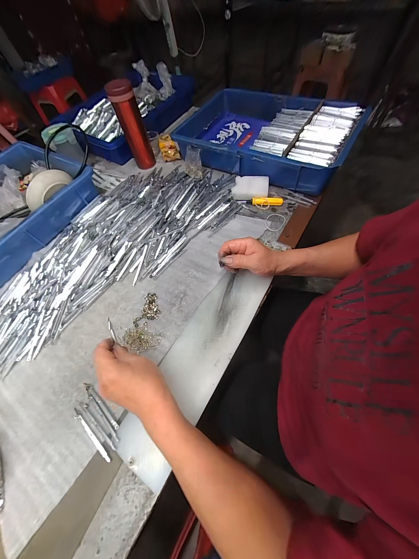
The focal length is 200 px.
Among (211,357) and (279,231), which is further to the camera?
(279,231)

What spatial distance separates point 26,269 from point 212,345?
449mm

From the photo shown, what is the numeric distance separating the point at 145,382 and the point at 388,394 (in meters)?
0.244

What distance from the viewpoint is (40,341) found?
36.6cm

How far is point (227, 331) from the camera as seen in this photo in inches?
13.25

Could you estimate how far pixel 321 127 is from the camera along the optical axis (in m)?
0.454

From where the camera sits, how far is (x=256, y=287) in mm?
369

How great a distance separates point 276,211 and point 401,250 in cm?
28.2

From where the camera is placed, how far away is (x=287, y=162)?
416 millimetres

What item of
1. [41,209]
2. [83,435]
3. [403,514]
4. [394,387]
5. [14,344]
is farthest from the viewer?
[41,209]

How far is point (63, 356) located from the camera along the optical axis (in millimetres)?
351

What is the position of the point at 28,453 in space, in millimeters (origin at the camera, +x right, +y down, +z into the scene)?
(-259, 248, 285)

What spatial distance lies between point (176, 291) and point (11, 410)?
316mm

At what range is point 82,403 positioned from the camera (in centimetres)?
30.9

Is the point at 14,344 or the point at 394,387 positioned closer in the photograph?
the point at 394,387

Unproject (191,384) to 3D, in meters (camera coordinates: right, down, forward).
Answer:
(-0.027, 0.159, 0.305)

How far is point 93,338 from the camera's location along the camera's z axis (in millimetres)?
364

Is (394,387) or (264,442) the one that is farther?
(264,442)

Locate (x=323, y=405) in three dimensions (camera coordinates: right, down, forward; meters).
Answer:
(0.133, 0.147, 0.234)

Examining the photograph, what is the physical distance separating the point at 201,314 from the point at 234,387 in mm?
164

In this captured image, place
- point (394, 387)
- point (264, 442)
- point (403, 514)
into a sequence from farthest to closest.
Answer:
1. point (264, 442)
2. point (394, 387)
3. point (403, 514)

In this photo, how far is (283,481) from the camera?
0.898ft

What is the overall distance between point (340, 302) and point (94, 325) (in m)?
0.406
